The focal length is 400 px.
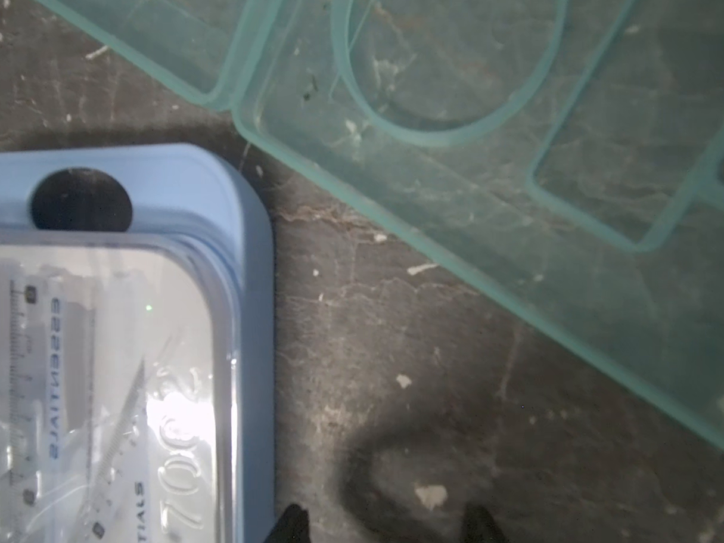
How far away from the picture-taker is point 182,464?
96 millimetres

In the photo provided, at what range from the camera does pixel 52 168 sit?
11.1 centimetres

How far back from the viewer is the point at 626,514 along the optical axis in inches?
3.19

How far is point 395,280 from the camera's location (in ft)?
0.316

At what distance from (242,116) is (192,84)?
0.059 feet

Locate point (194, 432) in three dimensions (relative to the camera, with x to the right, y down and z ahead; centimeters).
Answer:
(-3.8, 3.5, 9.4)

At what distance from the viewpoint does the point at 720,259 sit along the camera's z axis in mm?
73

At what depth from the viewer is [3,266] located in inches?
4.29

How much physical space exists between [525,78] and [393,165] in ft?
0.107

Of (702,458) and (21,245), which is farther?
(21,245)

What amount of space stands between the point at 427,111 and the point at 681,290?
6.3 centimetres

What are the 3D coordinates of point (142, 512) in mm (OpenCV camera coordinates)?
(-54, 56, 101)

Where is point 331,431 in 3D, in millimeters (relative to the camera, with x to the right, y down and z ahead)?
(-8, 40, 105)

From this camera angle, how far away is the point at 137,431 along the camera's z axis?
0.327 feet

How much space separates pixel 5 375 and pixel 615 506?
6.12 inches

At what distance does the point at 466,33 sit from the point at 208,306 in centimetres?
8.0

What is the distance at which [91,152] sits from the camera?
0.108m

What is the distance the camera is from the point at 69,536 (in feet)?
0.363

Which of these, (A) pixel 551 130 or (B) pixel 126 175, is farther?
(B) pixel 126 175

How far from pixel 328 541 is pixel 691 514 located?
3.41 inches

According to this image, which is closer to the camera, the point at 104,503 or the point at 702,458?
the point at 702,458
